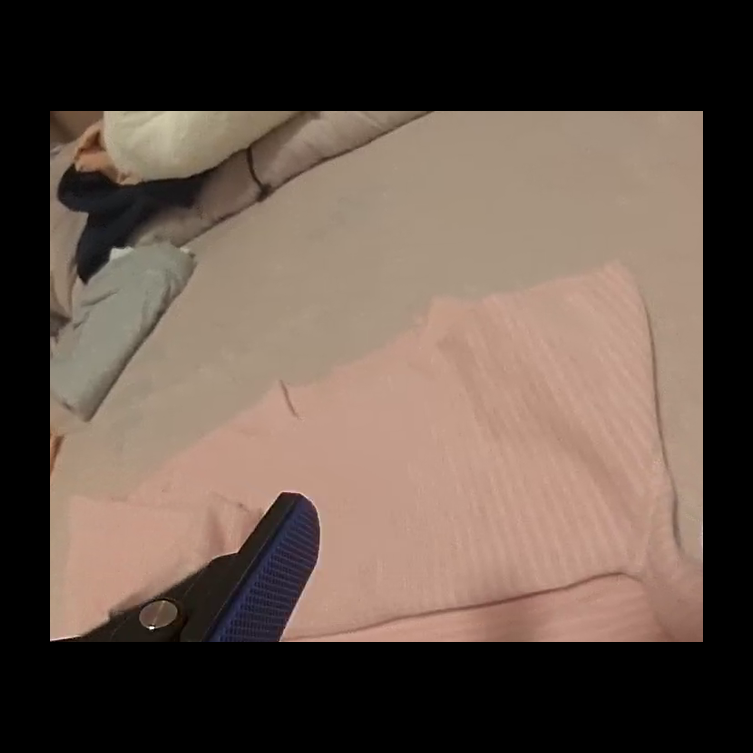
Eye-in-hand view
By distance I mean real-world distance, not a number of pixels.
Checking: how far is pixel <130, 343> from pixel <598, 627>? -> 57.3 cm
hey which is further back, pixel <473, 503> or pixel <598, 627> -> pixel <473, 503>
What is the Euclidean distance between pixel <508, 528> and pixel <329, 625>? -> 9.5 cm
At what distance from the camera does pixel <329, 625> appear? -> 23.9 cm
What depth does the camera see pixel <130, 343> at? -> 60.1 cm
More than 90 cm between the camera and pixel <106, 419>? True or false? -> false
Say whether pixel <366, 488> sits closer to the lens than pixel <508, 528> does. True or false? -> false
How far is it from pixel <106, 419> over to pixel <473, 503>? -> 46.5 cm
